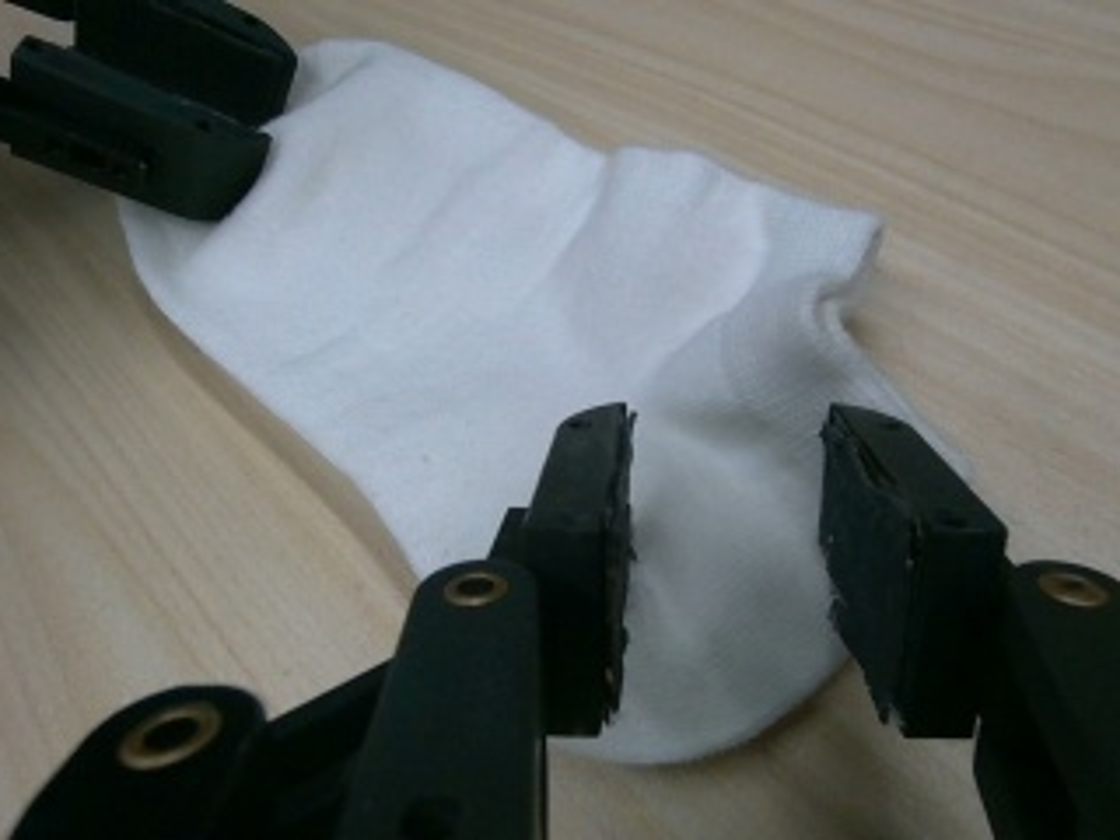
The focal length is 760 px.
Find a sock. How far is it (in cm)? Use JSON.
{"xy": [498, 295], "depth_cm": 13.7}
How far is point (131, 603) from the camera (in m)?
0.128
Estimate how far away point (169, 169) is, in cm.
14.9
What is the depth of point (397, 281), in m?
0.144
